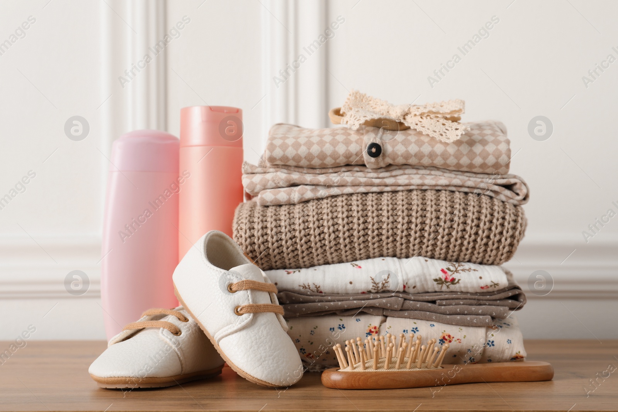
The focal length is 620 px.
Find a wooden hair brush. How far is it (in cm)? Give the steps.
Location: (416, 367)
Opposite edges: (326, 370), (552, 372)
Span in the image = √((552 - 326)² + (372 - 370)²) = 226 px
Actual span ≈ 15.2 cm
Depth = focal length · actual span / span in the image = 620 · 15.2 / 226 = 41.7 cm
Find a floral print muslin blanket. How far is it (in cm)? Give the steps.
Location: (392, 277)
Opposite edges: (269, 278), (506, 277)
Span in the image = √((506 - 269)² + (278 - 277)²) = 237 px
Actual span ≈ 17.8 cm
Depth = focal length · actual span / span in the image = 620 · 17.8 / 237 = 46.6 cm
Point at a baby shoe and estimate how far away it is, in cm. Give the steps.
Location: (237, 311)
Opposite edges: (194, 245), (287, 385)
Span in the image = √((287 - 194)² + (385 - 245)²) = 168 px
Actual span ≈ 11.0 cm
Depth = focal length · actual span / span in the image = 620 · 11.0 / 168 = 40.6 cm
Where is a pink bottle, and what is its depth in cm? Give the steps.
Location: (140, 226)
Opposite edges: (116, 334), (151, 130)
Span in the image = √((151 - 116)² + (334 - 130)²) = 207 px
Actual span ≈ 17.3 cm
Depth = focal length · actual span / span in the image = 620 · 17.3 / 207 = 51.8 cm
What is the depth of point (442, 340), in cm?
45.5
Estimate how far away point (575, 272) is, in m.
0.66
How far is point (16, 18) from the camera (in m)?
0.70
